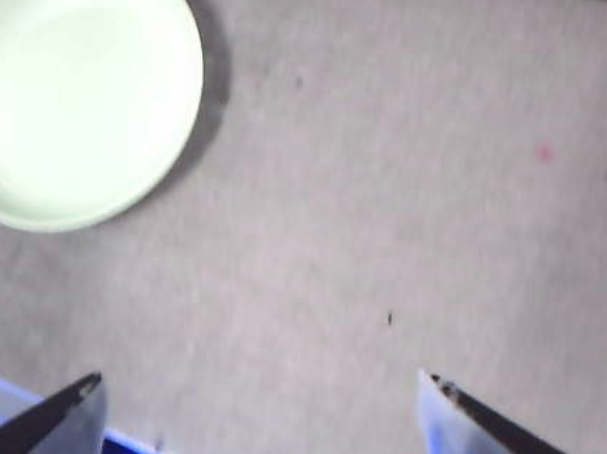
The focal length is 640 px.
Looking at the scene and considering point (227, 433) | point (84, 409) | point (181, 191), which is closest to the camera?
point (84, 409)

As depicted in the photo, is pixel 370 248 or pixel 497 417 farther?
pixel 370 248

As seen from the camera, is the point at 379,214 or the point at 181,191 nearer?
the point at 379,214

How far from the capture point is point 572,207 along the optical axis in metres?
0.381

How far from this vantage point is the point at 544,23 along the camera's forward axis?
410mm

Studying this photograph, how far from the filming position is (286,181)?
0.414 m

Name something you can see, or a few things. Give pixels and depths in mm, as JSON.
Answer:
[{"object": "green plate", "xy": [67, 86], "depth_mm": 458}]

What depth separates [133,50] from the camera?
0.456 m

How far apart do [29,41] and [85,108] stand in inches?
2.94

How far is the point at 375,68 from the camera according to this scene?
0.421m

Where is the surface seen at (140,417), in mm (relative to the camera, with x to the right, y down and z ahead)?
(-103, 121, 393)

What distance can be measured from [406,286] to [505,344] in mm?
64

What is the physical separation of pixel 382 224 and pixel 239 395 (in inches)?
5.42

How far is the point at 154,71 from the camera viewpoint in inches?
17.66

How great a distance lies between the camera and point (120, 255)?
421mm

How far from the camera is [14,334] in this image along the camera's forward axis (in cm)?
42.1

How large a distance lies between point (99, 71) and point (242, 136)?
12.0cm

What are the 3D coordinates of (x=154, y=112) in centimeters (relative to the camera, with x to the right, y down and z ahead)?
(-10.2, -7.9, 44.2)
